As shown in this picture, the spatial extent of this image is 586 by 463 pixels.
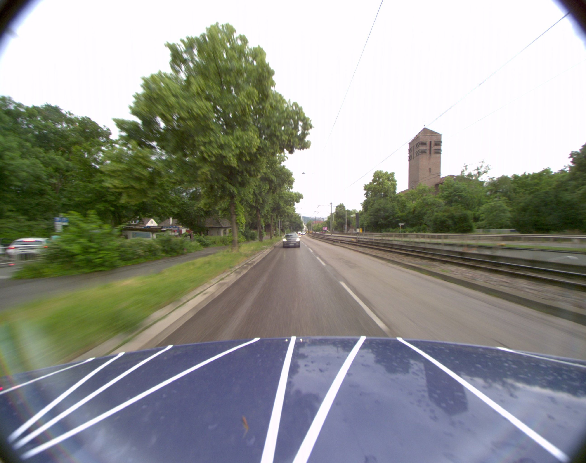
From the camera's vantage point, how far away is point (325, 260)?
38.1ft

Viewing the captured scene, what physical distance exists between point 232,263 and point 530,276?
10.8m

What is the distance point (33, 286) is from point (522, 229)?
39986 mm

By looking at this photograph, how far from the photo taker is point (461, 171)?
48.3m

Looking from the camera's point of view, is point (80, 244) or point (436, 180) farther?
point (436, 180)

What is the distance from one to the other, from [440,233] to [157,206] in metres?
41.6

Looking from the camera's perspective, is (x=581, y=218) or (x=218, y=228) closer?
(x=581, y=218)

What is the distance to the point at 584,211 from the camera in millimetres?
20965

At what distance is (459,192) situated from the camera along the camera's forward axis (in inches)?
1753

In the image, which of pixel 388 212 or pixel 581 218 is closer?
pixel 581 218

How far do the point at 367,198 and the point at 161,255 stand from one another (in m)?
52.6

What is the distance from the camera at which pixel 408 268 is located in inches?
328

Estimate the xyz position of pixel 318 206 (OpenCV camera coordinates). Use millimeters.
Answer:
(5821, -6506, 48594)

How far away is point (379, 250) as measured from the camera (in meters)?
14.8

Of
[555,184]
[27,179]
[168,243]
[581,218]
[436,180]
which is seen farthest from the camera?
[436,180]

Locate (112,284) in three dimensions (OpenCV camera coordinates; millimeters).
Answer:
(-5670, 1593, 6420)

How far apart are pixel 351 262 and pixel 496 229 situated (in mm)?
31422

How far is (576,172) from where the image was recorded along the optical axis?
108ft

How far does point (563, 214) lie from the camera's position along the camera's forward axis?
21828mm

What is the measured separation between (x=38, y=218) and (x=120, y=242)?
1997 centimetres

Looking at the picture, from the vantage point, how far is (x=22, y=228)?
16672mm

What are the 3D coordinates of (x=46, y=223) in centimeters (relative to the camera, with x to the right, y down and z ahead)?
(-2245, -90, 1865)

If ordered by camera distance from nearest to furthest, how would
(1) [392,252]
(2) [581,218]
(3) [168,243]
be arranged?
(3) [168,243], (1) [392,252], (2) [581,218]
